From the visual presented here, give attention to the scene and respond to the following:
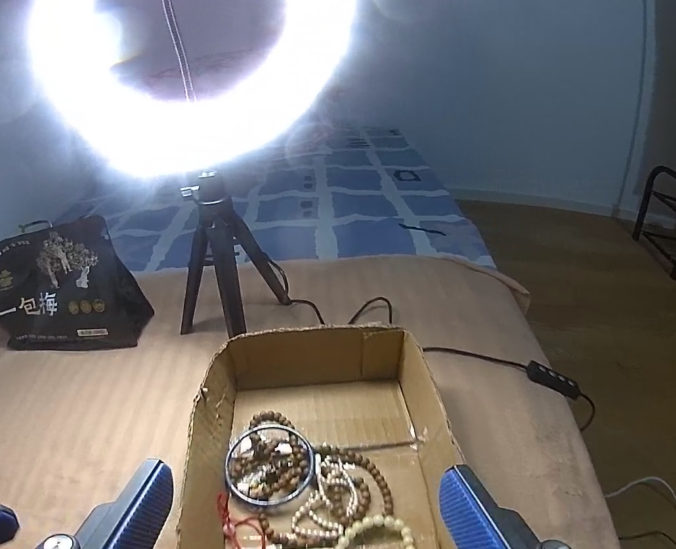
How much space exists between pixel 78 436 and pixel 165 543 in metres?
0.158

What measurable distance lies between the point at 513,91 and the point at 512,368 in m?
1.480

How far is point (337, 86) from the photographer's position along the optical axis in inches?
58.11

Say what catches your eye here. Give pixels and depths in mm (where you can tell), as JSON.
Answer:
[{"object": "black printed bag", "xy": [56, 292], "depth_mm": 407}, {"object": "black tripod", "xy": [229, 271], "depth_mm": 367}, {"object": "open cardboard box", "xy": [213, 372], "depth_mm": 311}, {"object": "blue bangle", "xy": [270, 466]}]

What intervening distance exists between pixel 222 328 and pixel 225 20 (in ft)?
3.925

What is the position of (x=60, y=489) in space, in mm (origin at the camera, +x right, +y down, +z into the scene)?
(-249, 182, 259)

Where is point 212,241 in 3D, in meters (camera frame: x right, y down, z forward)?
(-0.114, -0.033, 0.361)

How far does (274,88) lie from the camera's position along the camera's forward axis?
0.916ft

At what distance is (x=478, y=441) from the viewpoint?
31.4cm

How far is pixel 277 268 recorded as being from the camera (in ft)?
1.819

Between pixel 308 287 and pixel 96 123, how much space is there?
322 millimetres

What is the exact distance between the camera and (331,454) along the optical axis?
0.295 meters

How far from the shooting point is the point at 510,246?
1362 millimetres

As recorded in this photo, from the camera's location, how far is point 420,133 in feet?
5.156

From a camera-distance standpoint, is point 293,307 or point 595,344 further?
point 595,344

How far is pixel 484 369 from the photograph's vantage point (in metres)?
0.389

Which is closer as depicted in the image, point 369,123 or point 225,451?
point 225,451

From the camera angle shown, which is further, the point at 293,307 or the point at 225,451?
the point at 293,307
